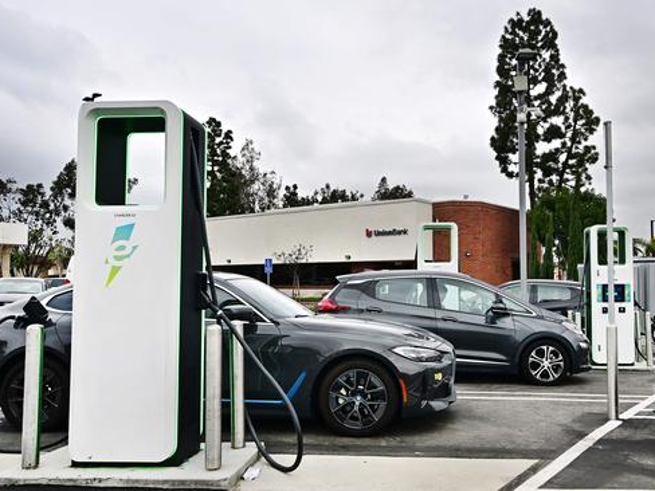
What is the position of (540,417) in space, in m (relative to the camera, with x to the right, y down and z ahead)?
(2.25, 1.83, 7.07)

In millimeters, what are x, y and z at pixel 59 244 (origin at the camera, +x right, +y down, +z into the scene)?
(-29812, -72, 76755)

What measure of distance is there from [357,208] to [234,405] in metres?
33.3

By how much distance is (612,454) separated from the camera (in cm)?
553

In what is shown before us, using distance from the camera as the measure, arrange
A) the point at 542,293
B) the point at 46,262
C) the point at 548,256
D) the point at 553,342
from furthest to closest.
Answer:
the point at 46,262, the point at 548,256, the point at 542,293, the point at 553,342

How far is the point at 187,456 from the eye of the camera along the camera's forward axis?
4914 mm

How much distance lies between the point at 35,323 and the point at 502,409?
4.92 meters

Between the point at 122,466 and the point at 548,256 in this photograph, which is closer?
the point at 122,466

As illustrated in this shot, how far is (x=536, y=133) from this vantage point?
41.9 metres

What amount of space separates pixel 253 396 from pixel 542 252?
3674 cm

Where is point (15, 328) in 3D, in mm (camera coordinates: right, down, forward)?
(-2947, 781, 6528)

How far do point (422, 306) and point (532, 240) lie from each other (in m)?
30.1

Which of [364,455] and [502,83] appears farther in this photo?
[502,83]

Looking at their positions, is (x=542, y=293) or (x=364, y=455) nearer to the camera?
(x=364, y=455)

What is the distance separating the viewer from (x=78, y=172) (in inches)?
197

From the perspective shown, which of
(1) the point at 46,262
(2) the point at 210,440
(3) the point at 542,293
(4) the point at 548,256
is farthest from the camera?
(1) the point at 46,262

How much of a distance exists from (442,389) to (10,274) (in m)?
69.5

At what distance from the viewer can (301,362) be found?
6.20m

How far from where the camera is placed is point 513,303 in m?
9.62

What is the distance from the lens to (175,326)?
4.76 m

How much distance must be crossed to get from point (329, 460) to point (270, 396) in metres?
1.08

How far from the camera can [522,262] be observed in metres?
13.1

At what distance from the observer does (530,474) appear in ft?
16.3
